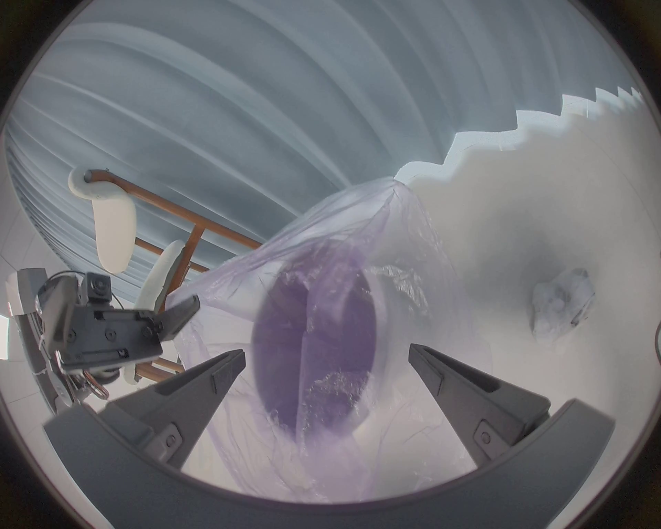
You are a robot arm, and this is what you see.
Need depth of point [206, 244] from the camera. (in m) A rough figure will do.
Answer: I'd estimate 0.68 m.
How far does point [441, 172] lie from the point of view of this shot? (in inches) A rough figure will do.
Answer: About 16 in.
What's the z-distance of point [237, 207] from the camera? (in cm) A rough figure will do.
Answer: Somewhere near 55 cm.
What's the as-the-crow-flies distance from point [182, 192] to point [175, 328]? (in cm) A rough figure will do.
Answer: approx 53 cm
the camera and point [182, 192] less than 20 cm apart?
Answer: No
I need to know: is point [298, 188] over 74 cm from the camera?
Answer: No
